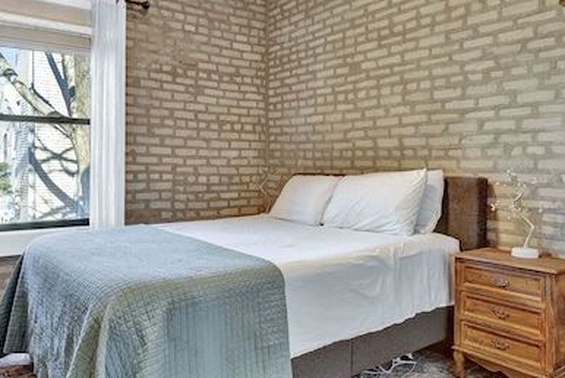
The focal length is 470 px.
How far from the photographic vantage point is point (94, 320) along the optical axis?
1614 mm

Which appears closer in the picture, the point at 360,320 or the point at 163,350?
the point at 163,350

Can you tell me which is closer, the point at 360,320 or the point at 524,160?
the point at 360,320

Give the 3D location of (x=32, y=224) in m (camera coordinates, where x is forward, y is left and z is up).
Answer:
(3.48, 1.89, -0.27)

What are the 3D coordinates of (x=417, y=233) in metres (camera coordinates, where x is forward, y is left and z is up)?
(2.95, -0.82, -0.26)

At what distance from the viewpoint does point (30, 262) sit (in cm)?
244

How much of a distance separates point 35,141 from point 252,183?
1.94 meters

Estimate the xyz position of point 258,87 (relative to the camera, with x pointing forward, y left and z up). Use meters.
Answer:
(4.57, 0.24, 1.00)

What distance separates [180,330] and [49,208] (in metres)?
2.38

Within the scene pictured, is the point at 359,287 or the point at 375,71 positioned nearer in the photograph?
the point at 359,287

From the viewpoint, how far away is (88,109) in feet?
12.0

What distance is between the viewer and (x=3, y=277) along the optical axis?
3.30 m

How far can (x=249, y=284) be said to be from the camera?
1930 millimetres

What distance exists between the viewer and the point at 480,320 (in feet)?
8.56

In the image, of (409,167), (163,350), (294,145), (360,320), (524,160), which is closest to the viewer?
(163,350)

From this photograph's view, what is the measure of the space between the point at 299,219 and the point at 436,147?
3.59 feet

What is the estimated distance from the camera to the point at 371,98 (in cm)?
362

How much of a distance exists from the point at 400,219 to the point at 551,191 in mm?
805

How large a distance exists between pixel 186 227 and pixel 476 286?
1.80 metres

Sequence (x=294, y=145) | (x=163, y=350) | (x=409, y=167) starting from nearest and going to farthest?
(x=163, y=350)
(x=409, y=167)
(x=294, y=145)

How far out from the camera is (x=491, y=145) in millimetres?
2918

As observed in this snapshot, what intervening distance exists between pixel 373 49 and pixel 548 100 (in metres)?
1.33

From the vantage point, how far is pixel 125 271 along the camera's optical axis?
6.18ft
